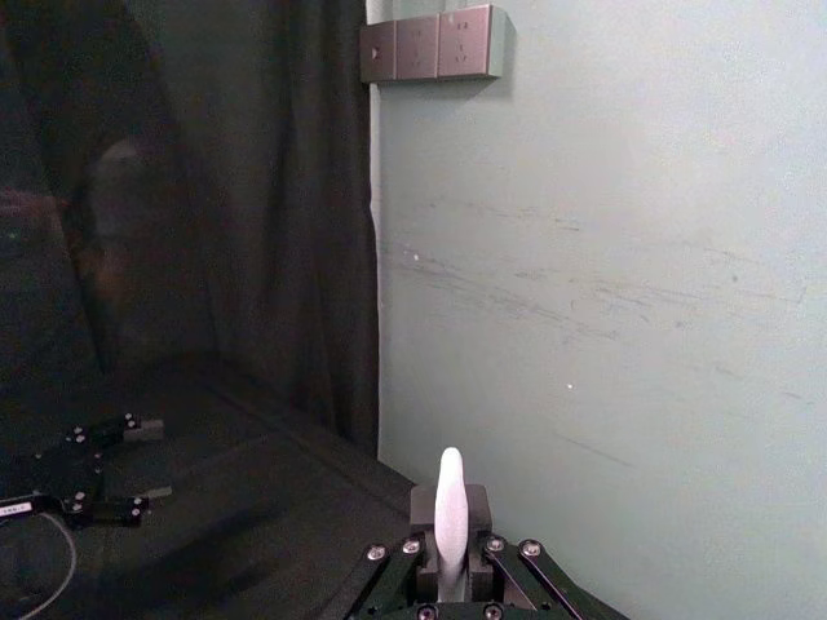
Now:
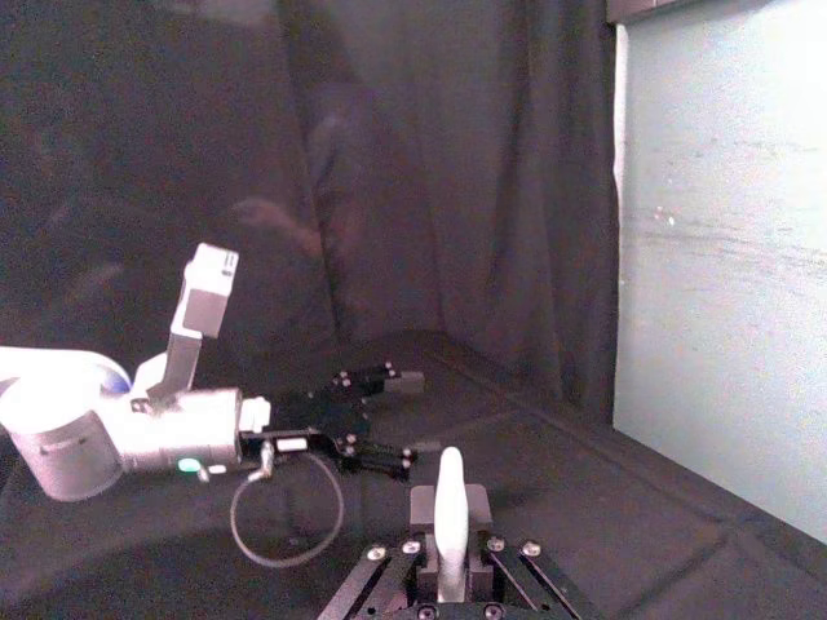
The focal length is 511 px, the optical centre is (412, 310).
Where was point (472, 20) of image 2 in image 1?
[235, 62]
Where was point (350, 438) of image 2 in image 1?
[79, 495]
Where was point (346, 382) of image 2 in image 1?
[81, 438]
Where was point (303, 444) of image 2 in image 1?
[26, 507]
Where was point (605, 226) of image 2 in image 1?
[365, 257]
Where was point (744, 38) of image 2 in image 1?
[460, 119]
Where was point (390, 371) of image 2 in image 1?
[130, 422]
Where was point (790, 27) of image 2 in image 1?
[487, 119]
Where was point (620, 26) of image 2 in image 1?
[373, 86]
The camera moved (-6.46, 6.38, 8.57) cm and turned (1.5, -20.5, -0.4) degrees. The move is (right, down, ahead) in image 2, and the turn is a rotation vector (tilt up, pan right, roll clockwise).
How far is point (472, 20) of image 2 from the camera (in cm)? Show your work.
Same point in image 1: (235, 62)
Lens distortion: small
With the camera's turn undone = (235, 62) rotated by (-1.5, 20.5, 0.4) degrees = (427, 91)
Shift in y = 91 - 20 = 71 px
Pixels from centre = 91 - 310 = -219 px
Depth = (focal length * move down - pixels from centre * move ahead) / shift = (511 * 6.38 - (-219) * 8.57) / 71 = (3260.18 - (-1876.83)) / 71 = 5137.01 / 71 = 72.4 cm
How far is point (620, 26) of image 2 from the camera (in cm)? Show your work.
Same point in image 1: (373, 86)
Lens distortion: small
With the camera's turn undone = (373, 86) rotated by (-1.5, 20.5, 0.4) degrees = (561, 94)
Shift in y = 94 - 26 = 68 px
Pixels from centre = 94 - 310 = -216 px
Depth = (focal length * move down - pixels from centre * move ahead) / shift = (511 * 6.38 - (-216) * 8.57) / 68 = (3260.18 - (-1851.12)) / 68 = 5111.3 / 68 = 75.2 cm
